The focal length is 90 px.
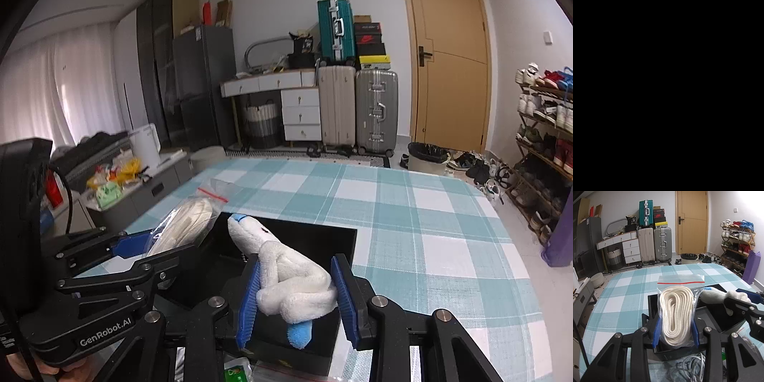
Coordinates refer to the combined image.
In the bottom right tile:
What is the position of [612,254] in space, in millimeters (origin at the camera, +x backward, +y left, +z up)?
(-1510, 1176, 661)

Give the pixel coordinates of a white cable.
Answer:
[692, 365]

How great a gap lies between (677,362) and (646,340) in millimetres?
118

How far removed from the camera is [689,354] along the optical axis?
0.128 m

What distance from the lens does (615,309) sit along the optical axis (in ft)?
0.804

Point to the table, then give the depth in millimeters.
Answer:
[618, 285], 365 millimeters

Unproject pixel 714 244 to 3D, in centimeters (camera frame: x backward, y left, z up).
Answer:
(-198.2, -119.3, 112.0)

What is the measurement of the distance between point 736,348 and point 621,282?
0.444m

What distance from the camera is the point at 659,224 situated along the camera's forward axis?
148.9cm

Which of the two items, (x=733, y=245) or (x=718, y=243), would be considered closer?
(x=733, y=245)

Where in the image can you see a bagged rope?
(677, 308)

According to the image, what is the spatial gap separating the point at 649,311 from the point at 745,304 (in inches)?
5.95

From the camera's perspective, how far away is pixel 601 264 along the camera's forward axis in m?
1.647

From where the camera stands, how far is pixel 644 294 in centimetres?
30.6

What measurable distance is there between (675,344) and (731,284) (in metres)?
0.372

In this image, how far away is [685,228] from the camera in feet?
6.307

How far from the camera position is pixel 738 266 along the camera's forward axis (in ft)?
3.803

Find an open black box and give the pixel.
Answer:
(728, 320)

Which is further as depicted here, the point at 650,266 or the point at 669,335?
the point at 650,266

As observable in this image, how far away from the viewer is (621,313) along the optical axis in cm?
23.4

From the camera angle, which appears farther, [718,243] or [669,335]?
[718,243]
